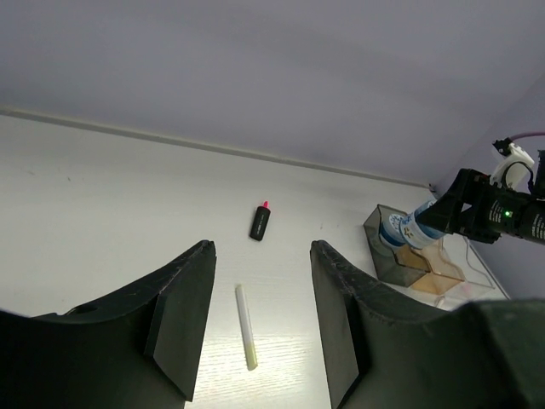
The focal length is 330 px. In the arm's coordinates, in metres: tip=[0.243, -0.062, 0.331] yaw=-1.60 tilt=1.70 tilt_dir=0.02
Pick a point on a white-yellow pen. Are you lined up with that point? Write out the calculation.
White-yellow pen: pixel (246, 327)
Spot straight below the gripper: below the image
Offset right in the image ≈ 0.089 m
Offset up in the image ≈ 0.133 m
Image right, in the arm's axes = (cos(yaw), sin(yaw)) = (cos(-1.60), sin(-1.60)) = (-0.029, -1.000)
Image up, in the arm's axes = (-sin(yaw), cos(yaw)) = (1.000, -0.029)
Move = offset right × image right + offset up × image up = 0.089 × (-0.029, -1.000) + 0.133 × (1.000, -0.029) = (0.130, -0.093) m
New position = tip + move = (0.243, -0.062) + (0.130, -0.093) = (0.373, -0.155) m
Distance to move = √(0.130² + (-0.093)²) = 0.160 m
Lined up (within 0.02 m)? 0.160 ≥ 0.02, so no
